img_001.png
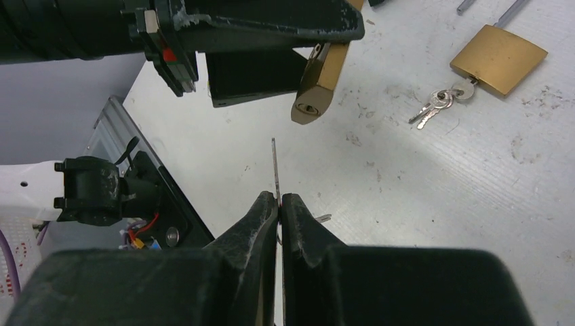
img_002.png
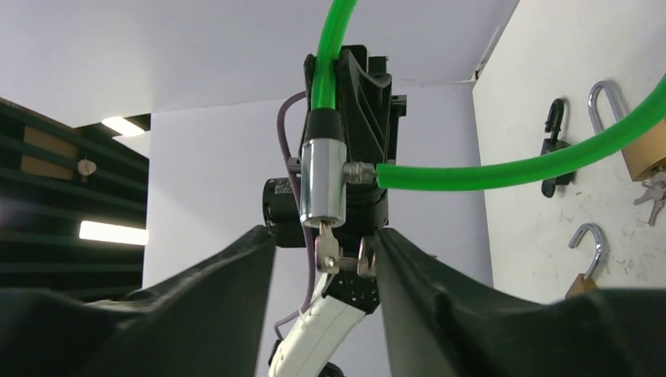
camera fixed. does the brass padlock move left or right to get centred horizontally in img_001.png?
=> left
